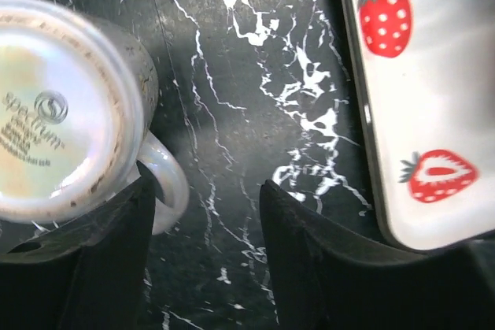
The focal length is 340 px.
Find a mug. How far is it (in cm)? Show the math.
Position in the image: (30, 87)
Opposite edges: (38, 222), (56, 5)
Apparent size = √((56 - 38)² + (222 - 5)²) = 218 px
Real size ≈ 8.1 cm
Depth = focal length · real size / apparent size = 340 · 8.1 / 218 = 12.6 cm
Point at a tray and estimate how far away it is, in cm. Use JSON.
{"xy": [459, 131], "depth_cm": 26.6}
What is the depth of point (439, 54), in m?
0.248
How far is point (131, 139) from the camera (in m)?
0.128
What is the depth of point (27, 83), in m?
0.119
